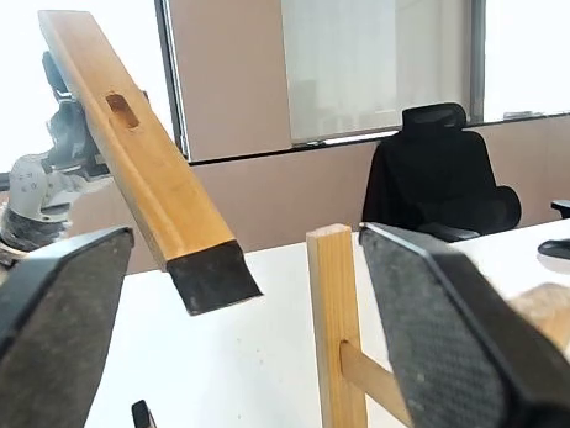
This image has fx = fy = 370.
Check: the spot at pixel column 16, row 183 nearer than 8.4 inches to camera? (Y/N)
N.

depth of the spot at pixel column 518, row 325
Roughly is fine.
6 centimetres from the camera.

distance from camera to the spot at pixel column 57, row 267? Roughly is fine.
Somewhere near 7 centimetres.

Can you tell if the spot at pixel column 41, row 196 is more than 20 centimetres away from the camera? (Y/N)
Y.

